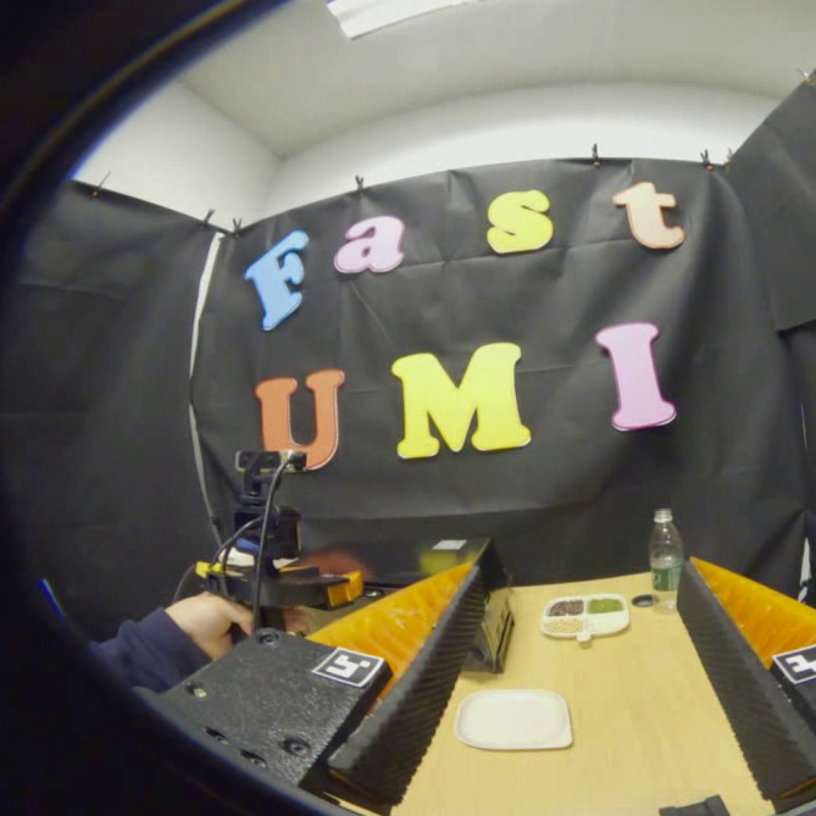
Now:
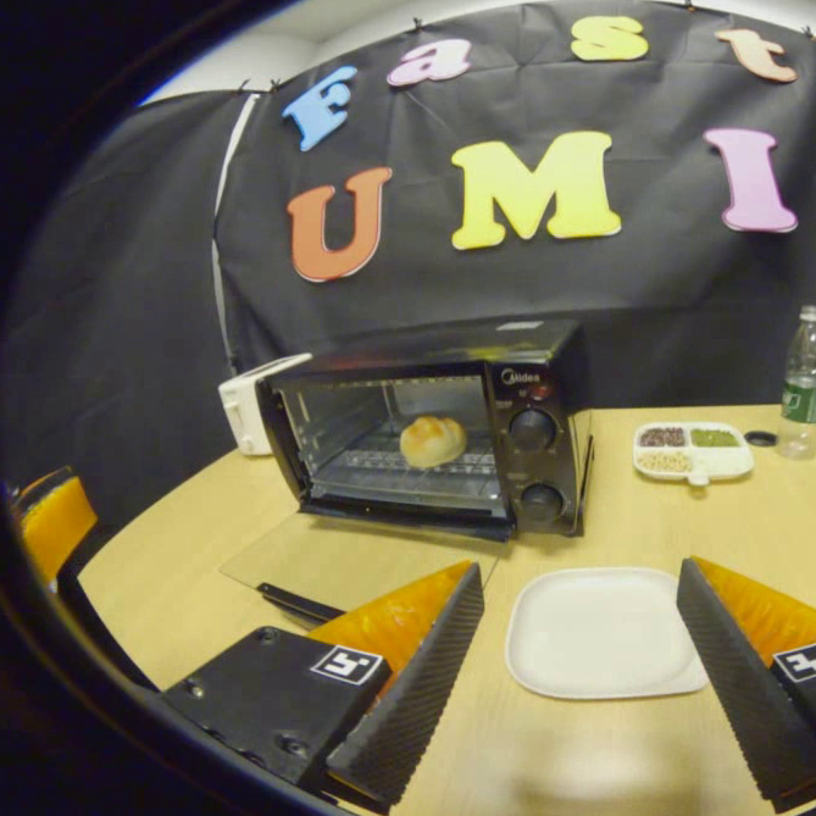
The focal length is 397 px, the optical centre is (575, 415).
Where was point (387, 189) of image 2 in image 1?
[340, 394]
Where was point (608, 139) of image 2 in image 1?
[517, 350]
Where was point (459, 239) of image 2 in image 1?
[402, 449]
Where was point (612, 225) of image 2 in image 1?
[524, 437]
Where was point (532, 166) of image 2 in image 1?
[457, 381]
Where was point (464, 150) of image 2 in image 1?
[401, 360]
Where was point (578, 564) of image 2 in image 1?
[501, 687]
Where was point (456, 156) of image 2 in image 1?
[395, 366]
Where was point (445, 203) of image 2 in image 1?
[389, 413]
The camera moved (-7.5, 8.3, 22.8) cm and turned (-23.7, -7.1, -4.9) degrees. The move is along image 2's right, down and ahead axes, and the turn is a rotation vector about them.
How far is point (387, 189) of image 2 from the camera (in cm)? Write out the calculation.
In image 1: (340, 394)
Lens distortion: too large to triangulate
Depth by eye ~ 72.1 cm
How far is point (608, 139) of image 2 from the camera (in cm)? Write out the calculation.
In image 1: (517, 350)
Lens distortion: too large to triangulate
Depth by eye ~ 67.1 cm
